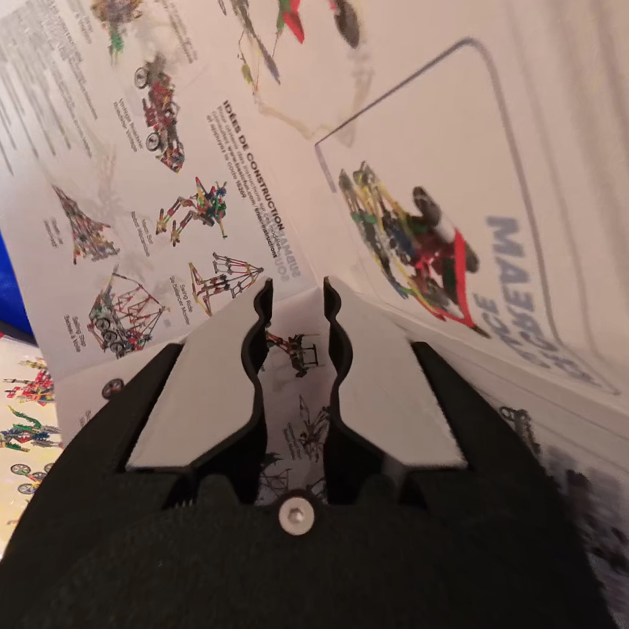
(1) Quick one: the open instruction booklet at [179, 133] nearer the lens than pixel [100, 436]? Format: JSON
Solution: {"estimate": false}
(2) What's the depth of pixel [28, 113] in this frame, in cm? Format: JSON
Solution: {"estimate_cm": 17}
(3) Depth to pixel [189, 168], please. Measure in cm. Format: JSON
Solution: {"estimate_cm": 16}
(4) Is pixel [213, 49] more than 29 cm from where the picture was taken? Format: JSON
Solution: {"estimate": false}
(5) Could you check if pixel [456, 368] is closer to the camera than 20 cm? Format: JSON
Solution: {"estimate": true}
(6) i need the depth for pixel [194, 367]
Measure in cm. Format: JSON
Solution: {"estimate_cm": 8}
